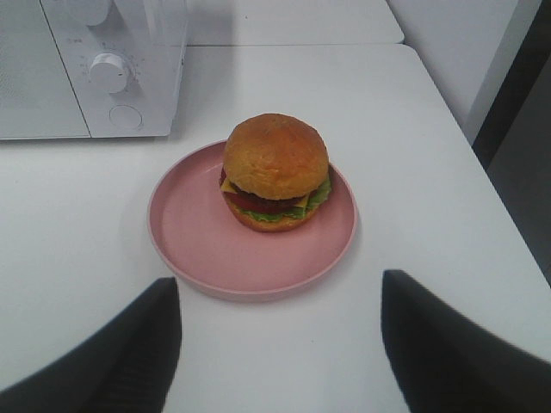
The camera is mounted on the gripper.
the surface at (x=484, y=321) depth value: 39 cm
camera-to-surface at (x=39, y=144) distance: 53 cm
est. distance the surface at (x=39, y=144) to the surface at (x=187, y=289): 28 cm
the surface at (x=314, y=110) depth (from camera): 59 cm
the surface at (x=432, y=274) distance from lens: 42 cm
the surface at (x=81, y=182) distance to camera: 49 cm
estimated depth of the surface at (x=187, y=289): 40 cm
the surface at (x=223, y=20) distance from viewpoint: 76 cm
